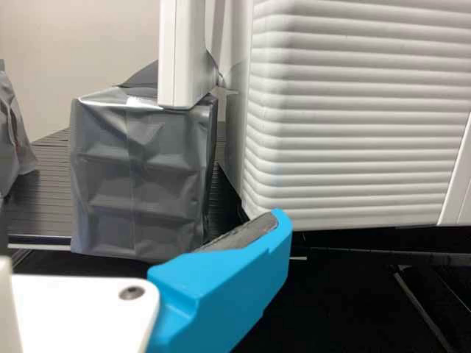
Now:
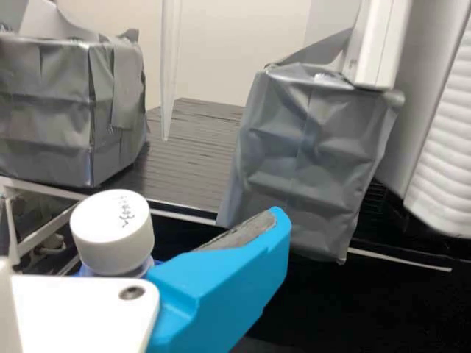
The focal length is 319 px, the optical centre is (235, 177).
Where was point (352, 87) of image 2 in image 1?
[161, 107]
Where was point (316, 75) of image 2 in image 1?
[129, 98]
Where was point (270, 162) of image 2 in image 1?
[107, 184]
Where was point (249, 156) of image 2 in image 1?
[84, 181]
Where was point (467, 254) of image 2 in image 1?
[318, 241]
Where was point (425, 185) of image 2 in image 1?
[248, 188]
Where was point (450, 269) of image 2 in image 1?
[306, 257]
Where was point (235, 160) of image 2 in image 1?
[74, 186]
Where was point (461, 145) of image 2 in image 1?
[259, 150]
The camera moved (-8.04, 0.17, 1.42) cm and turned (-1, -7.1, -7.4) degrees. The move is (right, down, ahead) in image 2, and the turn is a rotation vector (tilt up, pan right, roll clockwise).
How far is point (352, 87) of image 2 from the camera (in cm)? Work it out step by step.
Same point in image 1: (161, 107)
Lens distortion: small
With the camera's turn undone = (161, 107) rotated by (1, 7.1, 7.4) degrees = (211, 96)
Disparity in x = 211 - 352 = -141 px
Pixels from centre = 211 - 235 = -24 px
Depth = (focal length * move right - pixels from centre * move ahead) / disparity = (319 * (-8.04) - (-24) * 1.42) / (-141) = (-2564.76 - (-34.08)) / (-141) = -2530.68 / (-141) = 17.9 cm
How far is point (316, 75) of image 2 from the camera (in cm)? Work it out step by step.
Same point in image 1: (129, 98)
Lens distortion: small
With the camera's turn undone = (129, 98) rotated by (1, 7.1, 7.4) degrees = (182, 84)
Disparity in x = 182 - 316 = -134 px
Pixels from centre = 182 - 235 = -53 px
Depth = (focal length * move right - pixels from centre * move ahead) / disparity = (319 * (-8.04) - (-53) * 1.42) / (-134) = (-2564.76 - (-75.26)) / (-134) = -2489.5 / (-134) = 18.6 cm
